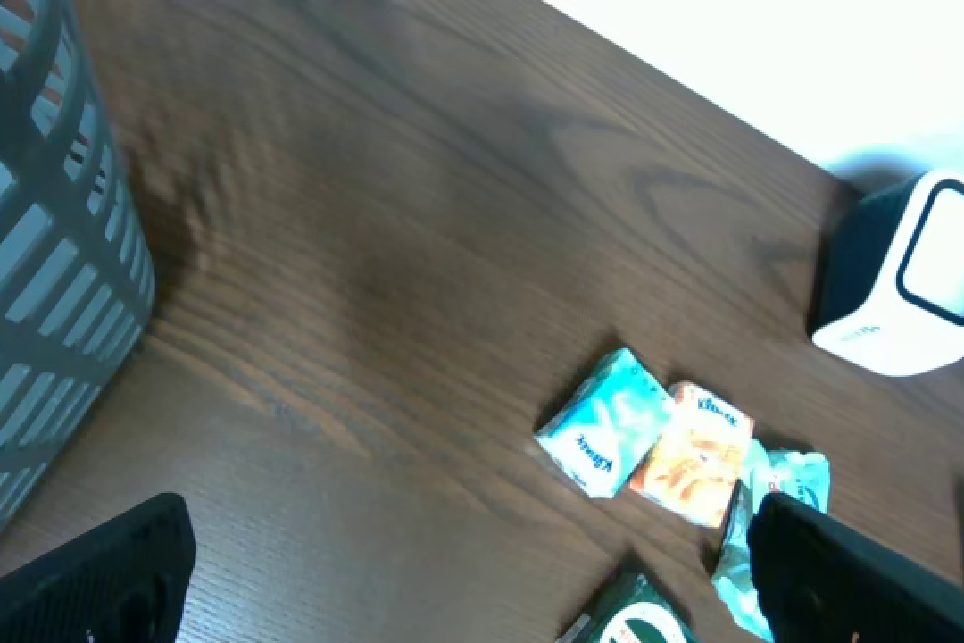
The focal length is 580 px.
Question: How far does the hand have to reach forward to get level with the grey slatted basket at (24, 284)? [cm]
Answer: Roughly 8.3 cm.

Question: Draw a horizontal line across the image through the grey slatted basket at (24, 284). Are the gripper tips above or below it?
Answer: In the image, the gripper tips are below the grey slatted basket at (24, 284).

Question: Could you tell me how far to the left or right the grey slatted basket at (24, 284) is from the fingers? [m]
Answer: About 0.127 m to the left.

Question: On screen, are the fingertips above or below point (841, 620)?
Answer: In the picture, the fingertips are above point (841, 620).

